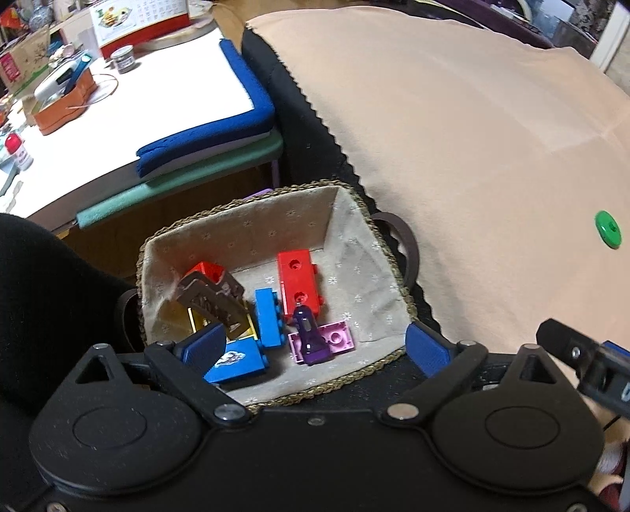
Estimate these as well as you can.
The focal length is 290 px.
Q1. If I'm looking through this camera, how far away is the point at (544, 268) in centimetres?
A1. Approx. 20.7 centimetres

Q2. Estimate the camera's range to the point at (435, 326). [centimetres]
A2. Approx. 24.6 centimetres

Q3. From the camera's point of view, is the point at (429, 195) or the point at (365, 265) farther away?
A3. The point at (365, 265)

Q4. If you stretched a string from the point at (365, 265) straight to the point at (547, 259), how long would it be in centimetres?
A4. Approx. 18.2 centimetres

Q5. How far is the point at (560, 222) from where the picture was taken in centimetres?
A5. Approx. 22.3 centimetres

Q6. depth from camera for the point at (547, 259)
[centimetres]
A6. Approx. 20.9 centimetres

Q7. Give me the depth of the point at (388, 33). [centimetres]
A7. Approx. 42.5 centimetres

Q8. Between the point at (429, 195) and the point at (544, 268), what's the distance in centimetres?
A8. Approx. 13.0 centimetres

